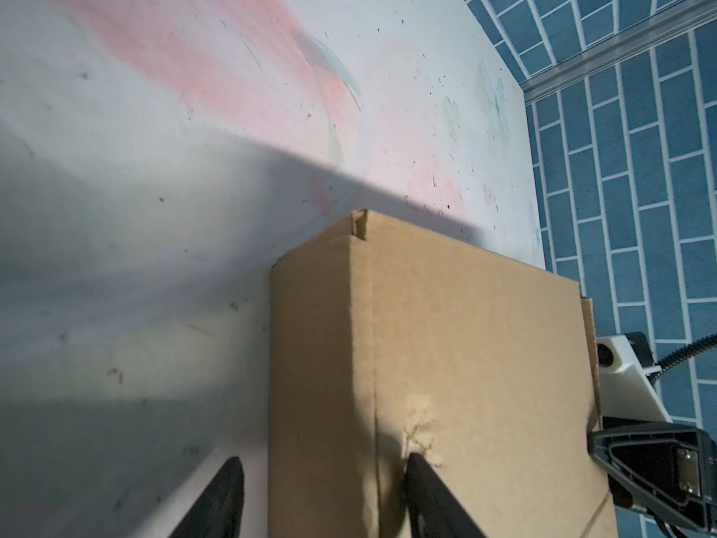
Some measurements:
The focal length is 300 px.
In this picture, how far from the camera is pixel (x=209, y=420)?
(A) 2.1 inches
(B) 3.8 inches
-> B
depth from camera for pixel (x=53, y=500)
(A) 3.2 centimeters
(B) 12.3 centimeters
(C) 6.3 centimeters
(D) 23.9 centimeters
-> C
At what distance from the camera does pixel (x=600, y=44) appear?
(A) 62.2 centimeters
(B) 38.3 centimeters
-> A
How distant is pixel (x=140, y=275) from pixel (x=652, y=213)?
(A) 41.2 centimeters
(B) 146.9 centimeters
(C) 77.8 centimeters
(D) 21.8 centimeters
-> C
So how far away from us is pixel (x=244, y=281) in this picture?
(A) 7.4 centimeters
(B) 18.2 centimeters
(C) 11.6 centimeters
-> C
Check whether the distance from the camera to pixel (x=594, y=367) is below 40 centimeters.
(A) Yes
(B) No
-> A
